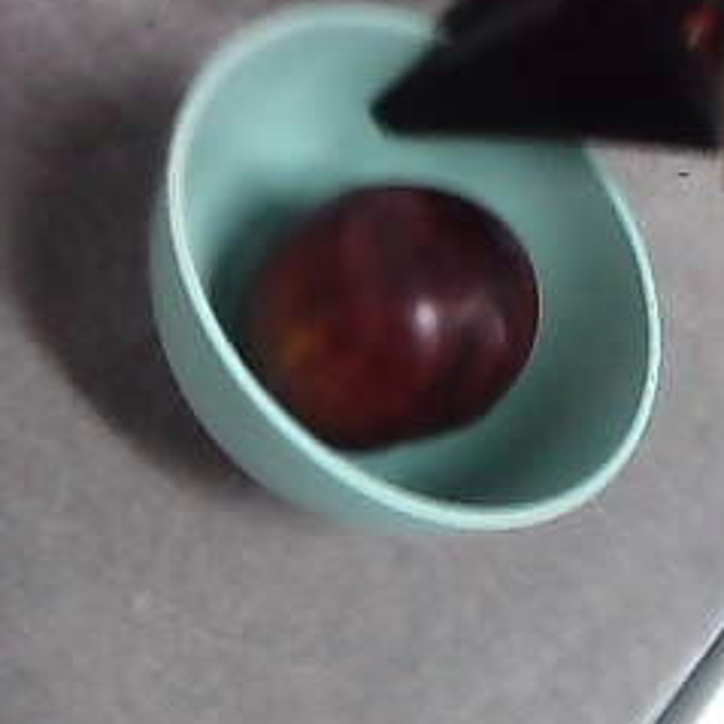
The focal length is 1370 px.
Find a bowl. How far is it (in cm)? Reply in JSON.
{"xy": [274, 137], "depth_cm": 32.2}
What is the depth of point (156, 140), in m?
0.35
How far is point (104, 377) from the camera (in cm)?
32.4
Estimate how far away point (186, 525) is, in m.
0.32
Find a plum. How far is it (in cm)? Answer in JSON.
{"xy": [395, 310], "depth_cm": 29.3}
